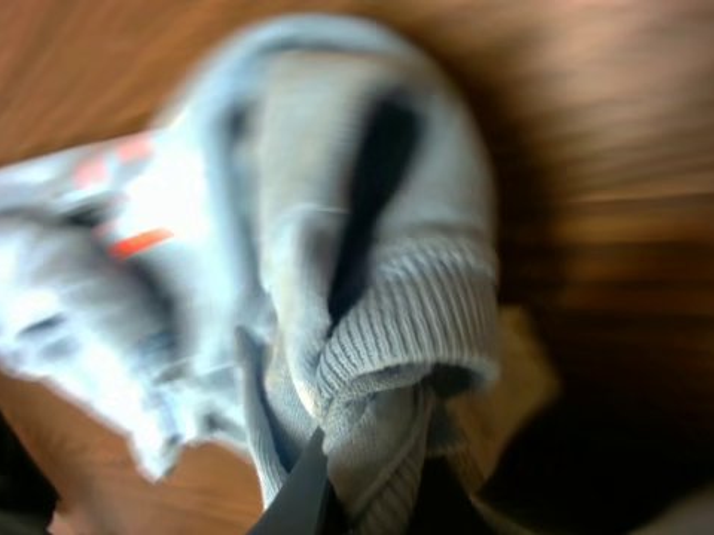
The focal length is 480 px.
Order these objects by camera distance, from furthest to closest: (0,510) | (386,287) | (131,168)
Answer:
1. (0,510)
2. (131,168)
3. (386,287)

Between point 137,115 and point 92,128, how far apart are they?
35 mm

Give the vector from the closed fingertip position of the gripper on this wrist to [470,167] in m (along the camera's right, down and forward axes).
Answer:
(0.021, -0.055, 0.005)

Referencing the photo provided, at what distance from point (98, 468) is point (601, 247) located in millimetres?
471

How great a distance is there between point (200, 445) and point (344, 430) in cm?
24.5

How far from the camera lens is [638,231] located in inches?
4.18

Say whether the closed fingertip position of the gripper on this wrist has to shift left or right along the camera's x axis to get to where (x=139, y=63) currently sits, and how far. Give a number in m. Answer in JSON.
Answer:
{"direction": "left", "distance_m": 0.081}

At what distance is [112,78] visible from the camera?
0.615ft

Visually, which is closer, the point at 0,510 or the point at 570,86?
the point at 570,86

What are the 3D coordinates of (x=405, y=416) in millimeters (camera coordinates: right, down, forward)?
(8, 25, 80)

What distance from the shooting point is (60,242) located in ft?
0.653

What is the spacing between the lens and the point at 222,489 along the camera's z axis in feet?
0.993

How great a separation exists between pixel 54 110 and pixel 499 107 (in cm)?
20.5

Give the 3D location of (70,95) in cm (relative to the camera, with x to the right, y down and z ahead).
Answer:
(-12.3, -7.4, 20.9)

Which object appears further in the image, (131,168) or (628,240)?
(131,168)

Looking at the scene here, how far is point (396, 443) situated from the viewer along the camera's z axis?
7.6 cm

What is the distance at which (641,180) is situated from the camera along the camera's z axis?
0.102 m

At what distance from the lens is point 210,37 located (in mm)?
152

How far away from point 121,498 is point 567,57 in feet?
1.612

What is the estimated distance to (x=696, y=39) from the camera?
0.087m

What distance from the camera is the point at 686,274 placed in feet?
0.342

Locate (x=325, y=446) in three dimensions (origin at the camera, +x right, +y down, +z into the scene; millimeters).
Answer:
(-5, 29, 77)

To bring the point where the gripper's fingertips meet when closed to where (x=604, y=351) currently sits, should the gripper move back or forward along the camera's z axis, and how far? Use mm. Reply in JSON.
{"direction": "forward", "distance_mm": 28}

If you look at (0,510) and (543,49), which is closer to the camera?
(543,49)

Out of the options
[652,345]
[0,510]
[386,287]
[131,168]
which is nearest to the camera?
[386,287]

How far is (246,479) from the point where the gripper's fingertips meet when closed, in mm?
212
